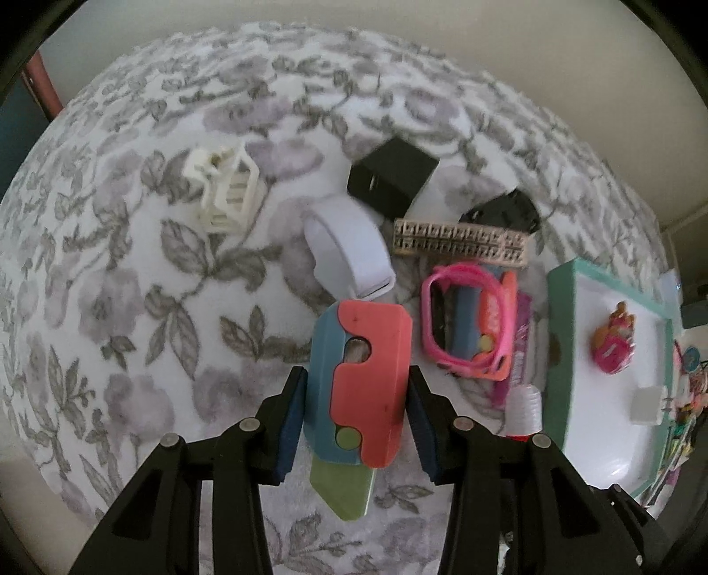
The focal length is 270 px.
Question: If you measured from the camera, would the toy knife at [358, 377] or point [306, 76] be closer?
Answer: the toy knife at [358, 377]

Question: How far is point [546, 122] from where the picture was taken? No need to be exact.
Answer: 9 in

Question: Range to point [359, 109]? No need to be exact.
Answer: 7 in

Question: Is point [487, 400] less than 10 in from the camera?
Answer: yes

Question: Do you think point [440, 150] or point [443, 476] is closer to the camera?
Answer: point [443, 476]

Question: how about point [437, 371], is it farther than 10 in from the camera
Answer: no

